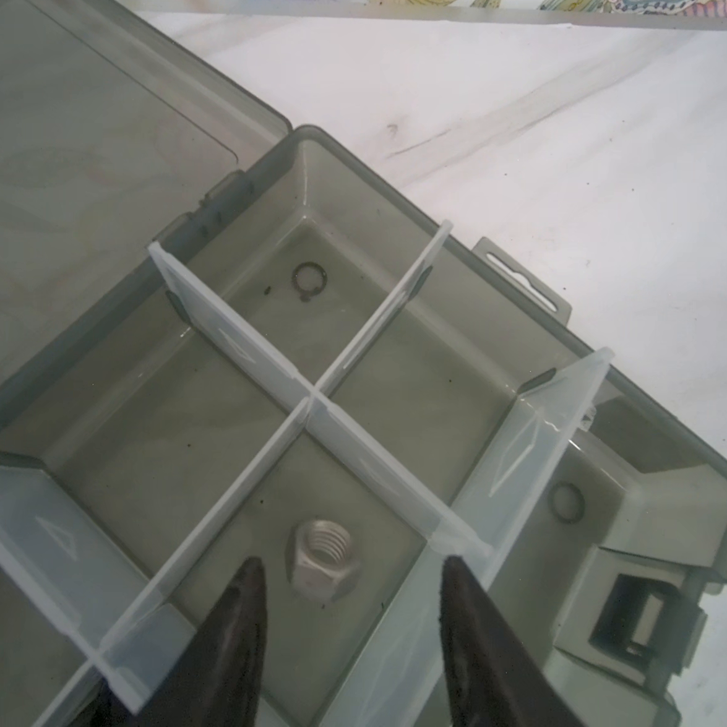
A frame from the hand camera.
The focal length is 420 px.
* **distance from camera to the silver nut @ [320, 555]:** 15.2 centimeters.
* **the silver nut @ [320, 555] aperture needed:** 2.5 centimeters.
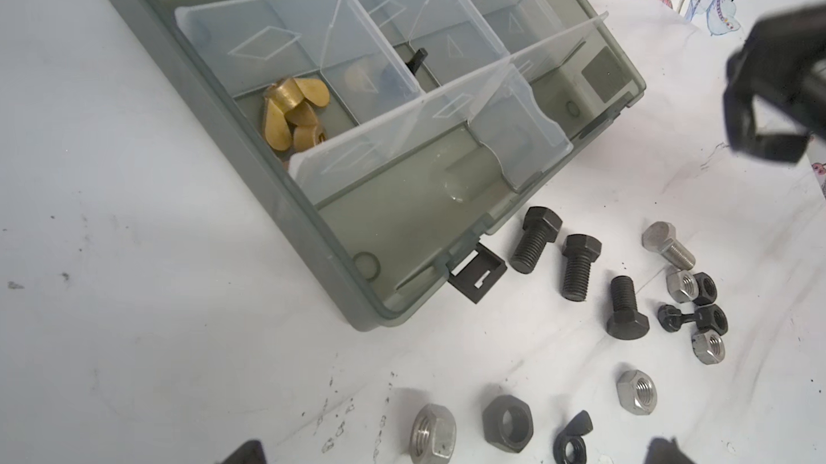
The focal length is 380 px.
* **distance from camera to the silver screw @ [659, 238]:** 32.0 centimeters.
* **the black nut @ [506, 416] aperture needed:** 2.7 centimeters.
